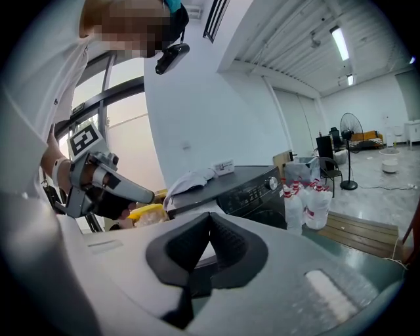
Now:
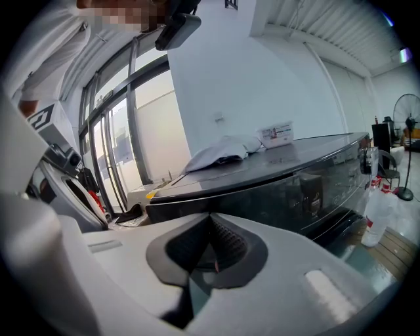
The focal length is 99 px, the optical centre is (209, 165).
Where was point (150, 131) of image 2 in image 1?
[121, 152]
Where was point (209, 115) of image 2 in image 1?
[178, 143]
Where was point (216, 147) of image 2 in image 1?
[189, 180]
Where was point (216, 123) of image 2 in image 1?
[183, 150]
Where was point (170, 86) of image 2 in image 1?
[144, 110]
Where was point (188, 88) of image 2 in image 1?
[161, 118]
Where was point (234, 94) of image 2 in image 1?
[198, 127]
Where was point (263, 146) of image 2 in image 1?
[216, 174]
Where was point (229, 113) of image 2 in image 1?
[194, 142]
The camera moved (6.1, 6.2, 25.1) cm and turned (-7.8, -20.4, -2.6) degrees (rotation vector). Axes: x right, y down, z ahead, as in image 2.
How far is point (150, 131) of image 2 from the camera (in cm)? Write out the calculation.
In image 1: (121, 152)
Lens distortion: too large to triangulate
Estimated depth ≈ 135.7 cm
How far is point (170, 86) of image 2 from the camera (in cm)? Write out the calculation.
In image 1: (144, 110)
Lens distortion: too large to triangulate
Estimated depth ≈ 122.4 cm
